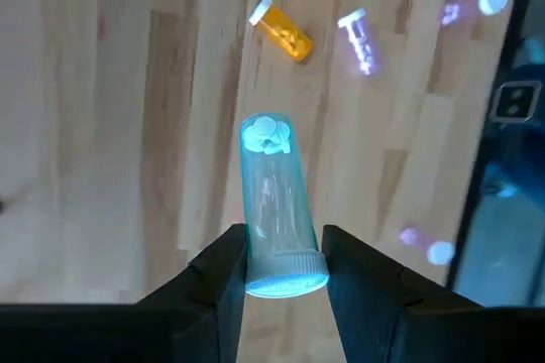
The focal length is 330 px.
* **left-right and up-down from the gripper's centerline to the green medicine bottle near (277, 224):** Left by 1 cm, up by 1 cm
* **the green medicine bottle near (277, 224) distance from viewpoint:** 10 cm
